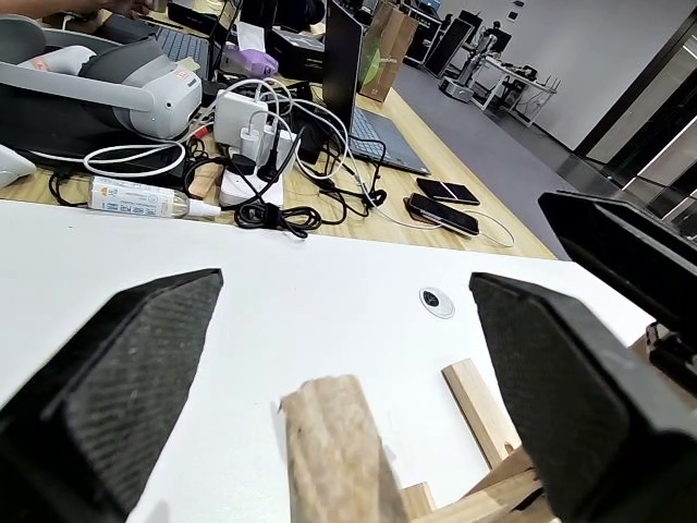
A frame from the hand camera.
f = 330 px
Q: Can you tell how far pixel (x=358, y=247) is from the camera in mm? A rough figure will do. Format: JSON
A: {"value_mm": 519}
Q: Depth of pixel (x=293, y=153) from the viewer in mm? A rough figure will do. Format: JSON
A: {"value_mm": 516}
Q: Let me know the depth of pixel (x=399, y=227). (in mm) A rough figure will do. Format: JSON
A: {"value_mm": 624}
Q: Tell me how much more distant pixel (x=401, y=341) is than pixel (x=461, y=470). (in mm) A rough figure will do. Format: JSON
A: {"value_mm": 91}
Q: Depth estimate for pixel (x=110, y=329), please. (in mm) A rough figure will do. Format: JSON
A: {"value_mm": 58}
